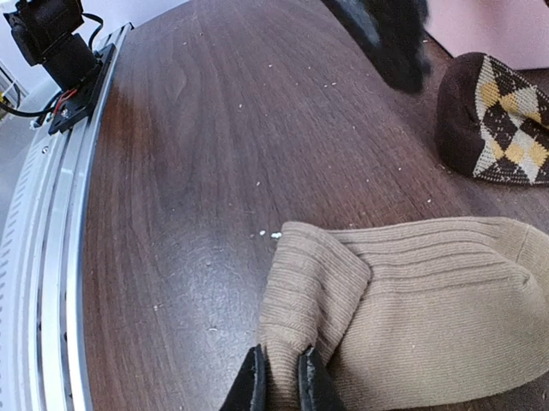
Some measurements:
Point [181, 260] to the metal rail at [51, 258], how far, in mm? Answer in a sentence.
distance from point [181, 260] to the metal rail at [51, 258] is roughly 119 mm

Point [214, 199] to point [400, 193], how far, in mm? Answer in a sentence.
distance from point [214, 199] to point [400, 193] is roughly 94 mm

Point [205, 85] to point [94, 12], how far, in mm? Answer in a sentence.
distance from point [205, 85] to point [94, 12] is roughly 439 mm

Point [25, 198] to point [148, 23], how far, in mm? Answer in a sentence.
distance from point [25, 198] to point [148, 23] is roughly 347 mm

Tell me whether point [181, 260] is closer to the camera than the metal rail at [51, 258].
Yes

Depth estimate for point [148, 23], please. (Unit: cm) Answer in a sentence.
From where the picture was taken, point [148, 23] is about 39.0 cm away.

